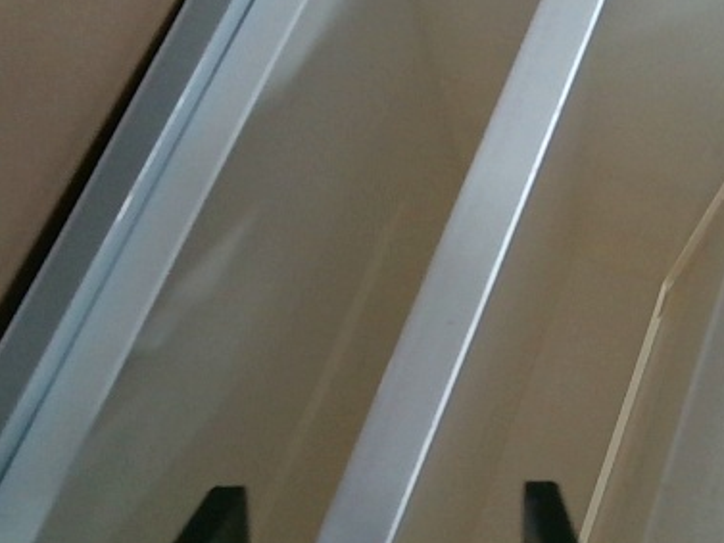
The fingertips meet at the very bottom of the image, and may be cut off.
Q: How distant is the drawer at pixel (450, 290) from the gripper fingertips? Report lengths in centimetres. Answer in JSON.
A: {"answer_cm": 5.7}
